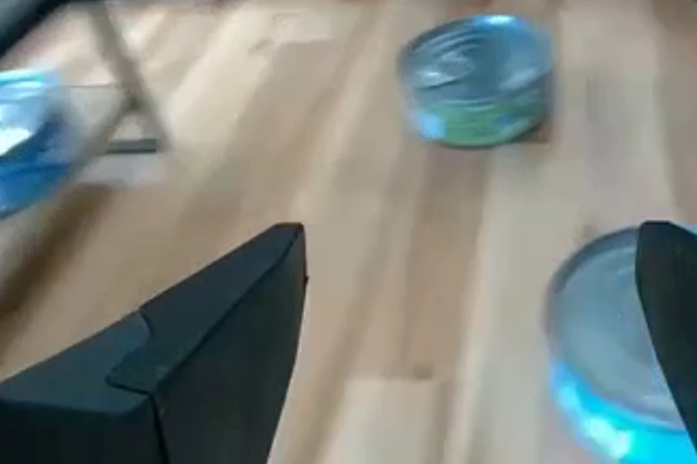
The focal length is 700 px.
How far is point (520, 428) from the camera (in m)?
0.252
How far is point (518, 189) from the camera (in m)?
0.347
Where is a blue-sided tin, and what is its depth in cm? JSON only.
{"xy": [627, 366], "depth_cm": 23.1}
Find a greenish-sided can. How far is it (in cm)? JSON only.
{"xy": [475, 84], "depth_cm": 37.2}
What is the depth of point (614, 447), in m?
0.231
